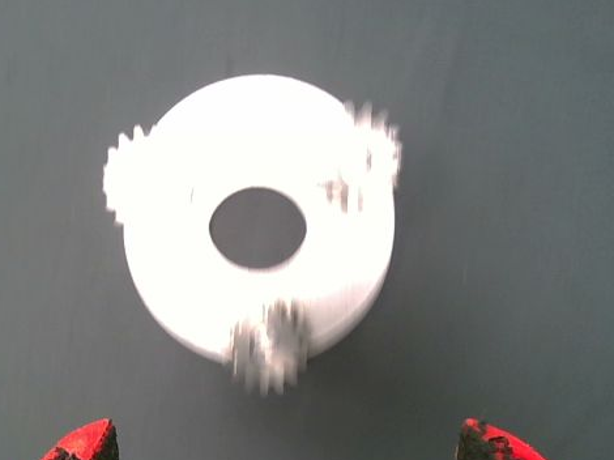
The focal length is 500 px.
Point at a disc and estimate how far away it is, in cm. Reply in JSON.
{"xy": [342, 279], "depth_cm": 25.8}
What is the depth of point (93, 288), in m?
0.273
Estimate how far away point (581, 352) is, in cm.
26.6
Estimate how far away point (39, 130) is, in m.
0.263
